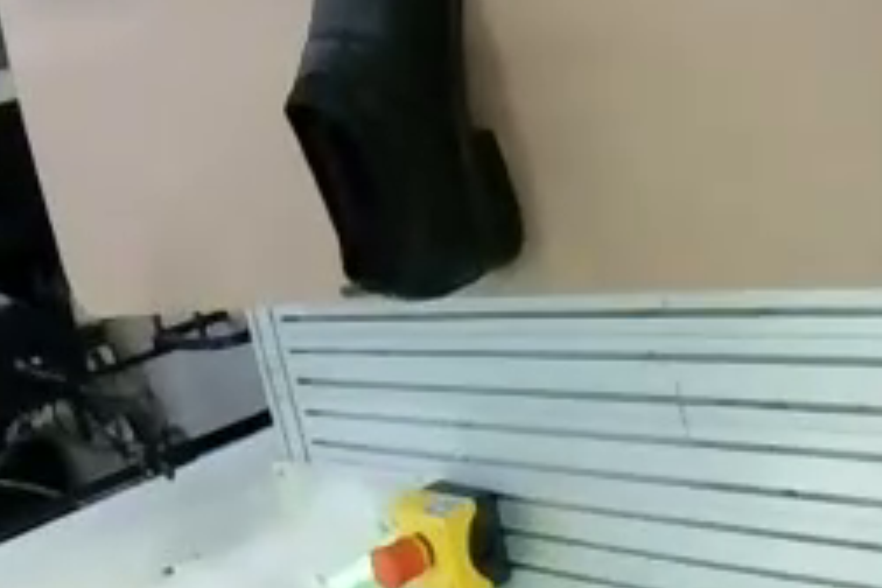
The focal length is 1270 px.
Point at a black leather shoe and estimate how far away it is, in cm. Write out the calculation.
Location: (407, 176)
Opposite edges: (299, 71), (459, 33)
Span in the image = sqrt((459 - 299)^2 + (71 - 33)^2) = 164 px
True span: about 8.8 cm
Depth = focal length * true span / span in the image = 1270 * 8.8 / 164 = 68.1 cm
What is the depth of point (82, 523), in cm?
130.1
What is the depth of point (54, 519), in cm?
129.4
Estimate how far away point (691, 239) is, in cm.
61.4
